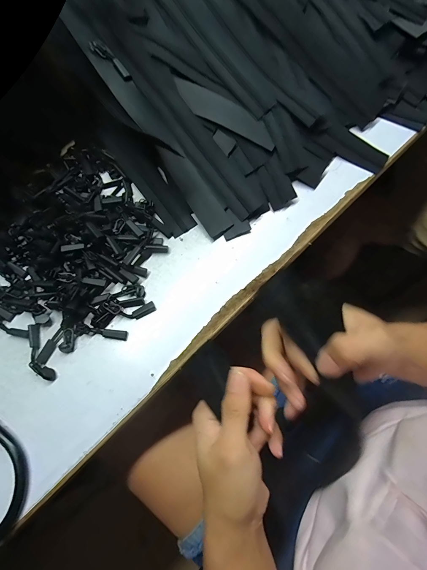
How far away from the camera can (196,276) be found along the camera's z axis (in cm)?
29.1

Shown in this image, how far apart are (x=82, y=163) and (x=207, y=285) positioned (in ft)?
0.733

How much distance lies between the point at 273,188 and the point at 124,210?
0.167 meters

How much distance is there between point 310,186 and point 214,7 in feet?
0.727

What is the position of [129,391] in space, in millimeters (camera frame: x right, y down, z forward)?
(-80, 101, 258)

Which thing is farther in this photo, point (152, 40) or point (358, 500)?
point (152, 40)

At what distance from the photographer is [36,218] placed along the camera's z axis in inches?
12.12

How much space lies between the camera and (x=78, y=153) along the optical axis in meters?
0.342

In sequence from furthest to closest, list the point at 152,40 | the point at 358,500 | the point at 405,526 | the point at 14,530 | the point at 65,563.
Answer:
the point at 65,563 → the point at 152,40 → the point at 14,530 → the point at 358,500 → the point at 405,526

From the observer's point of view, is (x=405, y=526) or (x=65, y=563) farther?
(x=65, y=563)

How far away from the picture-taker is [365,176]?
1.027 feet

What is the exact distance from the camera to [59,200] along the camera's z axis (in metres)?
0.314

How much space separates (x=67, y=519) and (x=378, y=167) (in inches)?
66.71

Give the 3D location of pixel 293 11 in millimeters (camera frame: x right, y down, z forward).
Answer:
(93, -316, 315)

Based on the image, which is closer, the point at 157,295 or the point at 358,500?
the point at 358,500

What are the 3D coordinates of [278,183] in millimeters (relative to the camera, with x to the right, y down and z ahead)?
(72, -112, 302)

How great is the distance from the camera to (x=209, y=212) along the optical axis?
302 mm

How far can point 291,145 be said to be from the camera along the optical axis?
1.006ft

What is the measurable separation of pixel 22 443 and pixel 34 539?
4.317 feet

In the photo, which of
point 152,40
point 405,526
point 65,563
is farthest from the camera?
point 65,563

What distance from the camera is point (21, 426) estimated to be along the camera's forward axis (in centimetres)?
25.4

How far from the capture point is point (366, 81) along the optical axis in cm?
32.5

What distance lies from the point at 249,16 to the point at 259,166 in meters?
0.169
